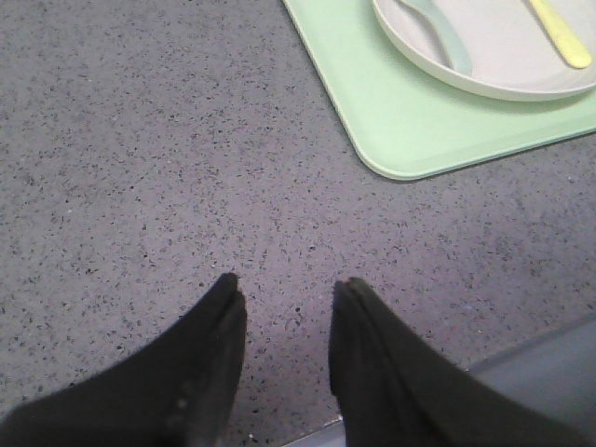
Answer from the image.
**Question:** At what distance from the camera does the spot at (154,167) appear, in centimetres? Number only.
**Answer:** 31.7

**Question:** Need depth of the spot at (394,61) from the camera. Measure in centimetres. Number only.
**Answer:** 38.1

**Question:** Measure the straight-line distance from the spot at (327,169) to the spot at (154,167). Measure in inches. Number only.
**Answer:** 4.8

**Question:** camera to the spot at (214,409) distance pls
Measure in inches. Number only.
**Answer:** 3.3

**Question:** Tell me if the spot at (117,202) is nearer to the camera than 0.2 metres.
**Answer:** No.

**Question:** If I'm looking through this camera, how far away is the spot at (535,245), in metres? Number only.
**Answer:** 0.304

